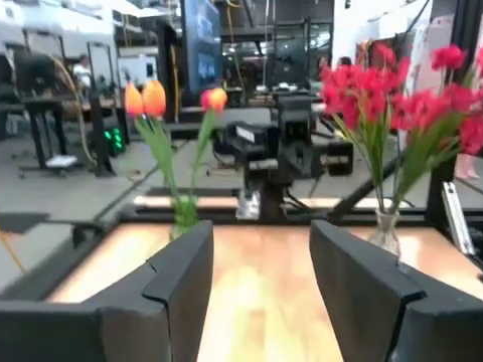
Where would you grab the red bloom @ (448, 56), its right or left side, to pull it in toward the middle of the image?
left

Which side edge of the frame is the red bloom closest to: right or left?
right

